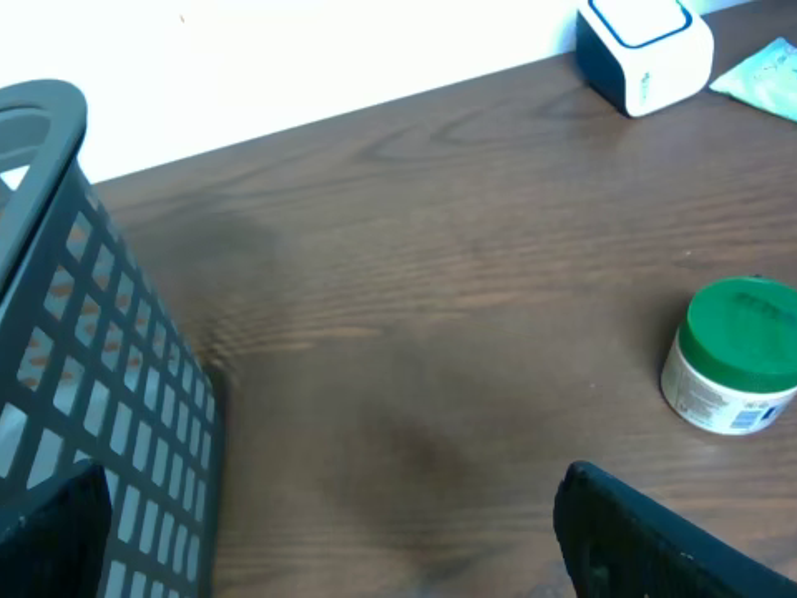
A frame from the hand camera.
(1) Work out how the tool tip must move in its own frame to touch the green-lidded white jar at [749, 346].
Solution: The hand-frame displacement from the fingertips to the green-lidded white jar at [749, 346] is 23.3 cm to the right, 8.0 cm down and 18.2 cm forward.
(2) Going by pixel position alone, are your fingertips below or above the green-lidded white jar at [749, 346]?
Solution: In the picture, the fingertips are below the green-lidded white jar at [749, 346].
